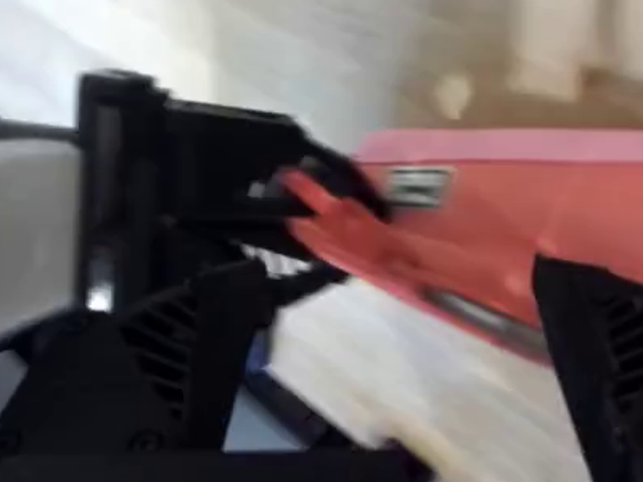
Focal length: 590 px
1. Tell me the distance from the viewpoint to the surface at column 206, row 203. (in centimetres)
23.2 centimetres.
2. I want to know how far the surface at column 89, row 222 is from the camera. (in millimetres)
214 millimetres.
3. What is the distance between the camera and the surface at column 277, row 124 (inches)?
9.0 inches.
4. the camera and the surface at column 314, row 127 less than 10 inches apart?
No.
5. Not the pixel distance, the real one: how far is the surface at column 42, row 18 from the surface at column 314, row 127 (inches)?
10.9 inches.
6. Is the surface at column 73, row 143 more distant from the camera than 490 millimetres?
No.
